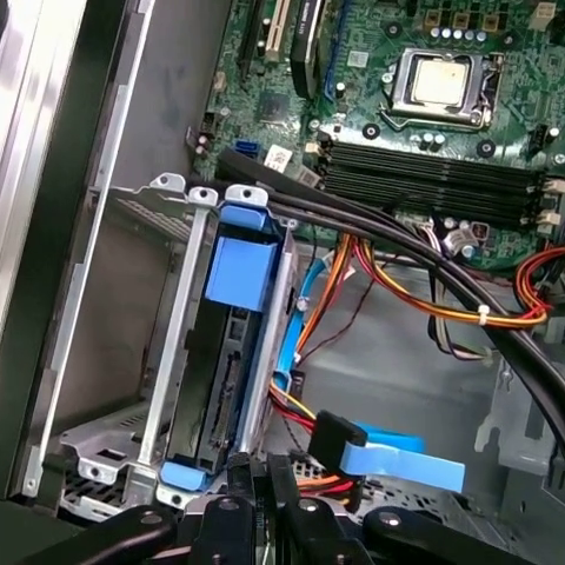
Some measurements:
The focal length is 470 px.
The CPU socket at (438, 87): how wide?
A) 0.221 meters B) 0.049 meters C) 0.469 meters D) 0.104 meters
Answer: B
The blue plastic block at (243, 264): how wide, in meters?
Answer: 0.023 meters
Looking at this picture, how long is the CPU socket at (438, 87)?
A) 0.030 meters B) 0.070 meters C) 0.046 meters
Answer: B
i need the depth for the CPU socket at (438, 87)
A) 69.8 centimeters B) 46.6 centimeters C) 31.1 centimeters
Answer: C
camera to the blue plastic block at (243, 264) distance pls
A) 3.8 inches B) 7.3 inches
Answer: B
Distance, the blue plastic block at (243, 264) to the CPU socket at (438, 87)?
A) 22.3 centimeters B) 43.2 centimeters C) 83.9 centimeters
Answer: A
